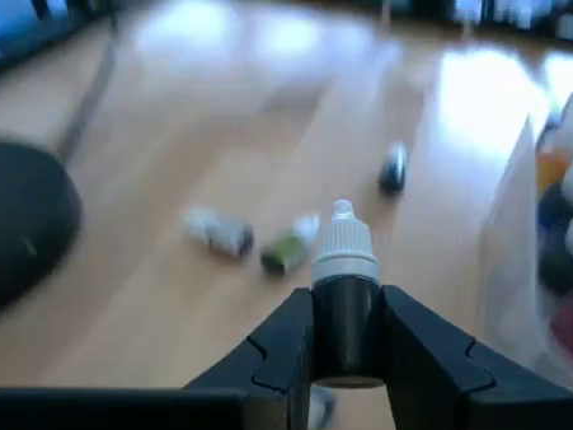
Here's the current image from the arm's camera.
If someone dragged the bottle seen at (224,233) to the white cap seen at (346,258), would that drag bring the object closer to the camera or farther from it? Answer: Closer
The white cap seen at (346,258) is fixed in place; which horizontal direction should the bottle be shifted to reach it? Answer: Right
For grasp planning: is the width of the bottle more than 1 centimetre? Answer: Yes
